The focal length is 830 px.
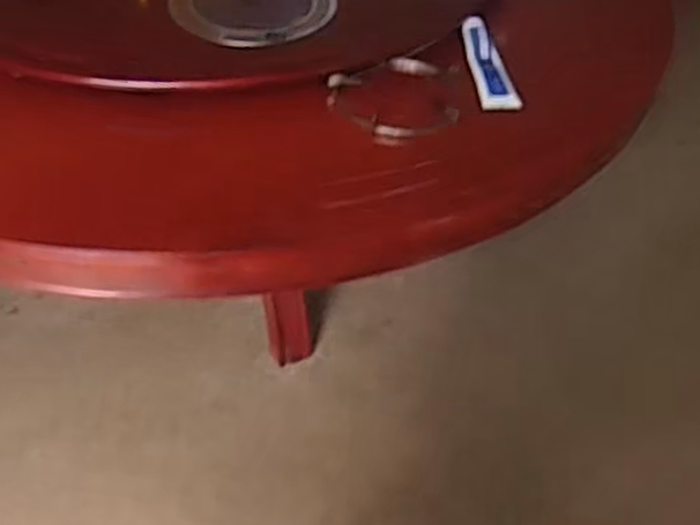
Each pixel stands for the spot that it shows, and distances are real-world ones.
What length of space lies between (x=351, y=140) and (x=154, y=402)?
2.489ft

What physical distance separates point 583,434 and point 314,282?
32.78 inches

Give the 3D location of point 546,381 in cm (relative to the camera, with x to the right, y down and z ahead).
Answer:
(37.5, 22.4, 172.4)

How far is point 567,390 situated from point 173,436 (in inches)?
29.94

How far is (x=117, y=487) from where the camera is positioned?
150.2 cm

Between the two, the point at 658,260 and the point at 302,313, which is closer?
the point at 302,313

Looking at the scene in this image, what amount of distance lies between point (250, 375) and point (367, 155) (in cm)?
70.7

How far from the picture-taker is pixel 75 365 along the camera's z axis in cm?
166.1

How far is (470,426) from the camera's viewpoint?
5.528ft

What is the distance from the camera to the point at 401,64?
120.2 centimetres

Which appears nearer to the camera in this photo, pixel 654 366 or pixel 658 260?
pixel 654 366

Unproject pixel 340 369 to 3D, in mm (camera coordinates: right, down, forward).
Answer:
(-26, 215, 1745)

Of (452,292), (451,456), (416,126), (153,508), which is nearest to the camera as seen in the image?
(416,126)

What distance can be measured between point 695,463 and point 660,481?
0.071m

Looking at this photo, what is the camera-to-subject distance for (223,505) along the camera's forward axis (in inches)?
59.38

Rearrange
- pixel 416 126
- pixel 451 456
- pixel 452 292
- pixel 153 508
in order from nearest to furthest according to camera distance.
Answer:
1. pixel 416 126
2. pixel 153 508
3. pixel 451 456
4. pixel 452 292

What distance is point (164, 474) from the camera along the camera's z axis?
152.4 centimetres

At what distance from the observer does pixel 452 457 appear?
164.5 centimetres

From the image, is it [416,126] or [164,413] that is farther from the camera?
[164,413]

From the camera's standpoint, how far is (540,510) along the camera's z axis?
1.616 m

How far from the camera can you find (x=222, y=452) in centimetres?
157.7

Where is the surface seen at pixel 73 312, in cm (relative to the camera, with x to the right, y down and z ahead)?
(-58.4, 10.6, 171.1)

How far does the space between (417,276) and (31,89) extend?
107.6 centimetres
